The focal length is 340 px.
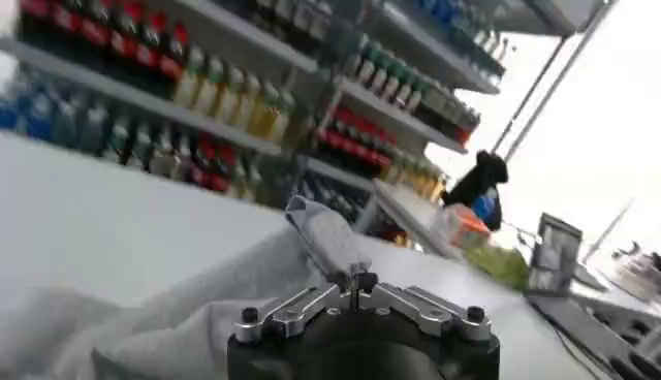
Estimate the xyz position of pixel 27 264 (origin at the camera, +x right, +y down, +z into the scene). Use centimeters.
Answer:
(-25.9, 6.0, 28.8)

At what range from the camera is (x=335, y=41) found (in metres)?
1.282

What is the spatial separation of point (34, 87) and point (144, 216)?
1.105m

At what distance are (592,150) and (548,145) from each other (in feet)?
0.997

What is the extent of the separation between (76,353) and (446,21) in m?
1.704

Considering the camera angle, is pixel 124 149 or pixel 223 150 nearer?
pixel 124 149

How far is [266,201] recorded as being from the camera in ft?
4.584

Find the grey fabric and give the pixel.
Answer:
(325, 232)

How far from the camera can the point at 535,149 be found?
2934 mm

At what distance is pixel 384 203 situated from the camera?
1390 mm

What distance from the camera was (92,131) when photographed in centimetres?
110.7

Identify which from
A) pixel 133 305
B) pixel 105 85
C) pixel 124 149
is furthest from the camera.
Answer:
pixel 124 149

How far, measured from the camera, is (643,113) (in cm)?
256.2

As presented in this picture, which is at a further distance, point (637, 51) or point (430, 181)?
point (637, 51)

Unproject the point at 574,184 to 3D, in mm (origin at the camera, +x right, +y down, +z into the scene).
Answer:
(2011, -84, 2796)

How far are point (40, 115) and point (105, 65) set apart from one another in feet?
0.796

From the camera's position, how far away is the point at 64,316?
0.259 meters

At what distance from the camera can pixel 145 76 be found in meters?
1.137
